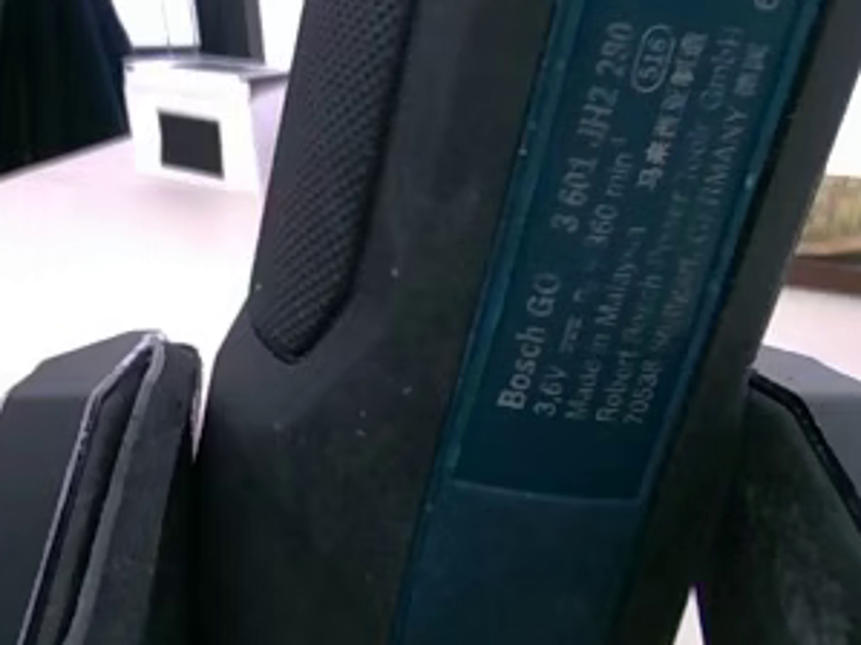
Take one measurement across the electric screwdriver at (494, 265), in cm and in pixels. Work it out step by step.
Physical size ≈ 3.2 cm
Opposite edges: (270, 190), (753, 353)
Size in pixels = √((753 − 270)² + (353 − 190)²) = 510 px
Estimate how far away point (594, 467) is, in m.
0.069
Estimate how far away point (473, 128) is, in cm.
6.2
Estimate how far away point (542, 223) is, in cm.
6.3
